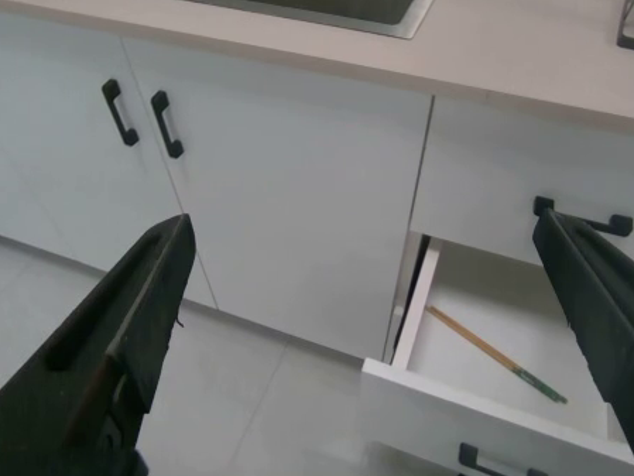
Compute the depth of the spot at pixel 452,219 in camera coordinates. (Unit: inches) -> About 22.0 in.
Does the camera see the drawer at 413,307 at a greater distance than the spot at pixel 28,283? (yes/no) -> no
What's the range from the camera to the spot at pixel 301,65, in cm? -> About 46.1 cm.
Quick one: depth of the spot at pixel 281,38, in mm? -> 469 mm.
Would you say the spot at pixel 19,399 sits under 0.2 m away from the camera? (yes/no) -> yes
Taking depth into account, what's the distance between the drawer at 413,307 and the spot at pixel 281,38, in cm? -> approx 37.4 cm
